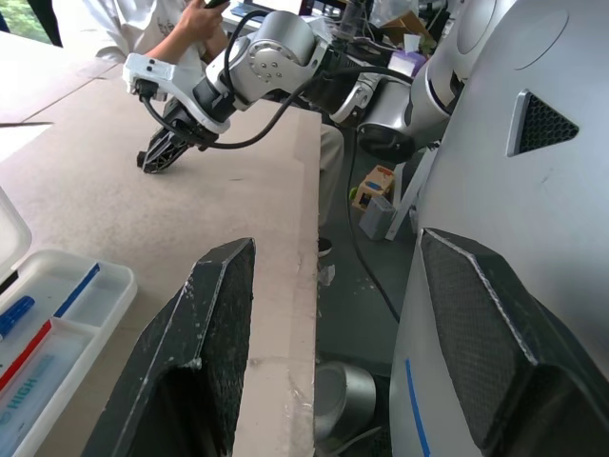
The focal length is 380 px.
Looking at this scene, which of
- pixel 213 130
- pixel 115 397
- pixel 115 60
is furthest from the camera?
pixel 115 60

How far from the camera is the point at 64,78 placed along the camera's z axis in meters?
0.588

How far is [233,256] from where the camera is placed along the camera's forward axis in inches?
3.20

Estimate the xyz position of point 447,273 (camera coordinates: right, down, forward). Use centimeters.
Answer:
(3.3, 1.0, 8.8)

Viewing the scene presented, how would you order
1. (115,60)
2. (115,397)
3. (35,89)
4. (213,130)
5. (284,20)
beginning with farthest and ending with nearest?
1. (115,60)
2. (35,89)
3. (213,130)
4. (284,20)
5. (115,397)

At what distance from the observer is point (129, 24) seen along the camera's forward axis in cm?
86.8

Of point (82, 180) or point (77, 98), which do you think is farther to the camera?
point (77, 98)

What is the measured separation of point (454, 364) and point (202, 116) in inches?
13.96

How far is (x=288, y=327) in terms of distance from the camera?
0.315 metres

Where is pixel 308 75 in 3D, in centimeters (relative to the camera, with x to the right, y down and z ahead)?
(0.3, -14.5, 35.2)

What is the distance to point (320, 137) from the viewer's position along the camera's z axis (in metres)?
0.631

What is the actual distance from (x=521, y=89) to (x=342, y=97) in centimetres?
22.7

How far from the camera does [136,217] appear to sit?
377 mm

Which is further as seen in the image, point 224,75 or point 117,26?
point 117,26

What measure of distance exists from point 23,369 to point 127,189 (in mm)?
217

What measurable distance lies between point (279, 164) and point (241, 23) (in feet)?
0.700

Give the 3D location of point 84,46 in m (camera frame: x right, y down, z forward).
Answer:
(-0.488, -0.404, 0.812)

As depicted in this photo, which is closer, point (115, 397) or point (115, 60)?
point (115, 397)

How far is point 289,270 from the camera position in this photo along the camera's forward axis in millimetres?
368

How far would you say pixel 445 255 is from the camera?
8.9 centimetres

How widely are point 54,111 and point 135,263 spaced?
0.310m

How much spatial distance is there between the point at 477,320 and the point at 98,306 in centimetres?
28.9

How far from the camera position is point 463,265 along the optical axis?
0.258 ft
